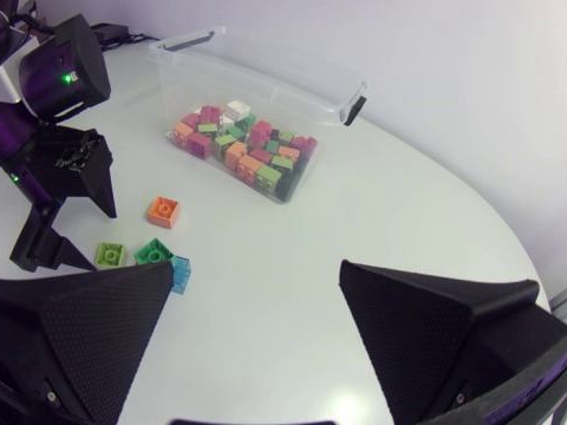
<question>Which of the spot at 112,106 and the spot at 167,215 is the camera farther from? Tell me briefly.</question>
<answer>Farther: the spot at 112,106</answer>
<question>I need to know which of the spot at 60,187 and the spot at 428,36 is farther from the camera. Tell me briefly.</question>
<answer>Looks like the spot at 428,36.</answer>
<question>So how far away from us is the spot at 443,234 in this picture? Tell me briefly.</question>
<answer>Maybe 0.437 m.</answer>
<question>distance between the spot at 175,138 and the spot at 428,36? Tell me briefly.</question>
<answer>roughly 0.566 m</answer>
